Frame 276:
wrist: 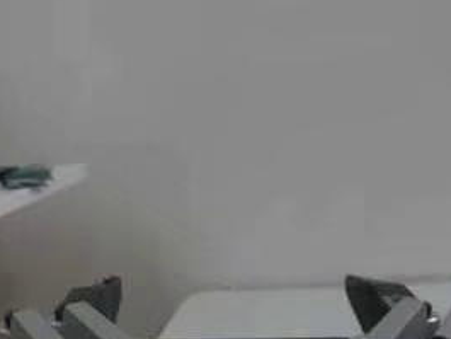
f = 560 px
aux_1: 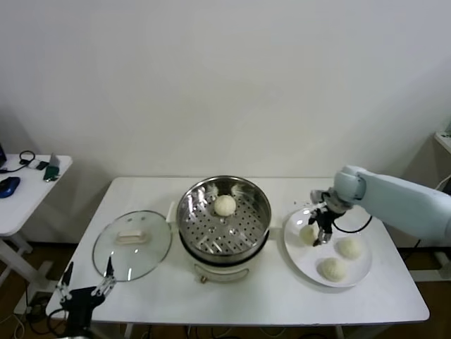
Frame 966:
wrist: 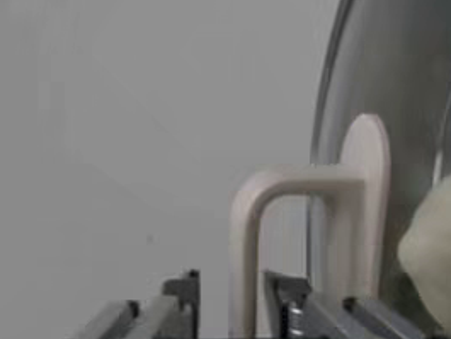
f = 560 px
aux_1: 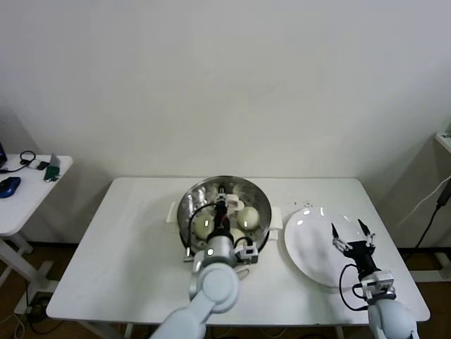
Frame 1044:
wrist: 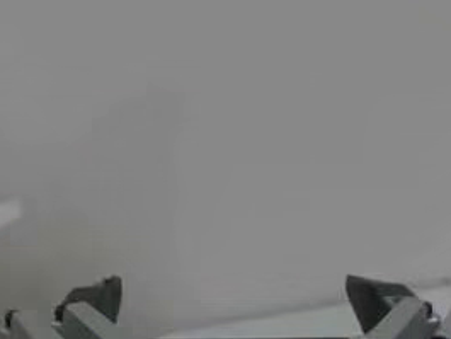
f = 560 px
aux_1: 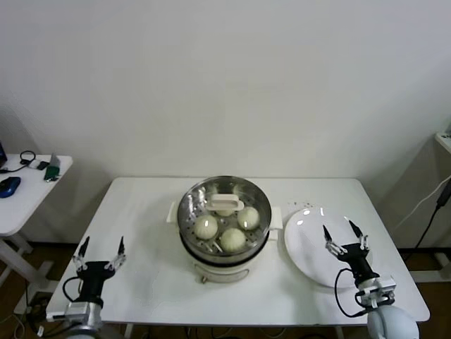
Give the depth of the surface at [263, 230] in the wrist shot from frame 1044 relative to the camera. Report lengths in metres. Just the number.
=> 0.678
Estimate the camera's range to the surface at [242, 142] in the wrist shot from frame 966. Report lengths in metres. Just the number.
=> 0.535
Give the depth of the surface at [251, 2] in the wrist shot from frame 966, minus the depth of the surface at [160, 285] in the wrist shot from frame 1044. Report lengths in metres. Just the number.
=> -0.194
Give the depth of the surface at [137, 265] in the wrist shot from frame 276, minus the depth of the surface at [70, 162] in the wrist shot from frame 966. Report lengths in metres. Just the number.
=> 0.300
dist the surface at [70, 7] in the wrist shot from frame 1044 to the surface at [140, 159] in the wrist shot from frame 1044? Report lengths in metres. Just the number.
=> 0.203
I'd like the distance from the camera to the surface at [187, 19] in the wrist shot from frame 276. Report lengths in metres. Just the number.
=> 0.738
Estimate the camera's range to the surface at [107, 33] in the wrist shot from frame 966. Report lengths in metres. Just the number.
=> 0.509
